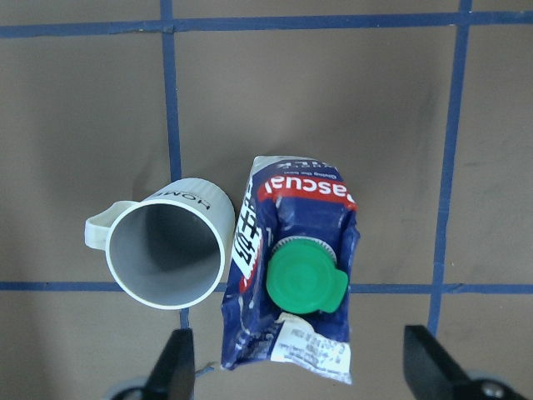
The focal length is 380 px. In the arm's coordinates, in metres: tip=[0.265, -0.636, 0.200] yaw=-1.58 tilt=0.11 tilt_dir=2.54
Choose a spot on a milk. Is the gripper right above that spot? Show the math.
Milk: pixel (292, 275)
Where the gripper would land: (297, 330)
Error right in the image ≈ -0.001 m
Error up in the image ≈ 0.025 m
Image right, in the arm's axes = (cos(yaw), sin(yaw)) = (cos(-1.58), sin(-1.58)) = (-0.009, -1.000)
Image up, in the arm's axes = (-sin(yaw), cos(yaw)) = (1.000, -0.009)
Move = error right × image right + error up × image up = -0.001 × (-0.009, -1.000) + 0.025 × (1.000, -0.009) = (0.025, 0.001) m
New position = tip + move = (0.265, -0.636) + (0.025, 0.001) = (0.290, -0.635) m
Length of the move = √(0.025² + 0.001²) = 0.025 m
Lined up (within 0.02 m)? 0.025 ≥ 0.02, so no
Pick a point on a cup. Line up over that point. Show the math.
Cup: pixel (166, 254)
Where the gripper would land: (297, 330)
Error right in the image ≈ -0.114 m
Error up in the image ≈ -0.023 m, after correcting for the viewing angle (in raw pixels, the point is above the landing spot)
Image right, in the arm's axes = (cos(yaw), sin(yaw)) = (cos(-1.58), sin(-1.58)) = (-0.009, -1.000)
Image up, in the arm's axes = (-sin(yaw), cos(yaw)) = (1.000, -0.009)
Move = error right × image right + error up × image up = -0.114 × (-0.009, -1.000) + (-0.023) × (1.000, -0.009) = (-0.022, 0.114) m
New position = tip + move = (0.265, -0.636) + (-0.022, 0.114) = (0.243, -0.522) m
Length of the move = √((-0.022)² + 0.114²) = 0.116 m
Lined up to begin with (within 0.02 m)? 0.116 ≥ 0.02, so no
